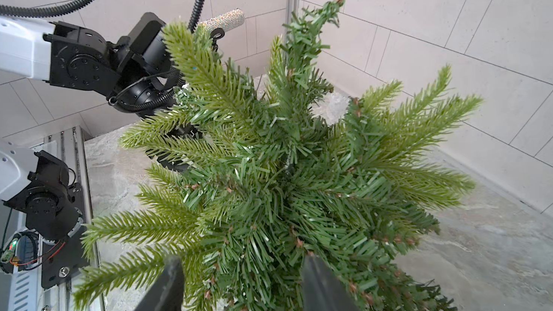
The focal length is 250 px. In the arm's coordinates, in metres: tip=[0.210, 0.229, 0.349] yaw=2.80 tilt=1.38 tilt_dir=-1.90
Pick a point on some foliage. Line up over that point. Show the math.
Foliage: at (290, 186)
Where the gripper would land: below the image
Error right in the image ≈ 0.032 m
Error up in the image ≈ 0.084 m
Image right, in the arm's axes = (cos(yaw), sin(yaw)) = (cos(2.80), sin(2.80)) = (-0.942, 0.335)
Image up, in the arm's axes = (-sin(yaw), cos(yaw)) = (-0.335, -0.942)
Move = error right × image right + error up × image up = 0.032 × (-0.942, 0.335) + 0.084 × (-0.335, -0.942) = (-0.058, -0.068) m
Goal = tip + move = (0.210, 0.229) + (-0.058, -0.068) = (0.152, 0.161) m
Distance to move = √((-0.058)² + (-0.068)²) = 0.089 m
Already lined up (within 0.02 m)? 0.089 ≥ 0.02, so no
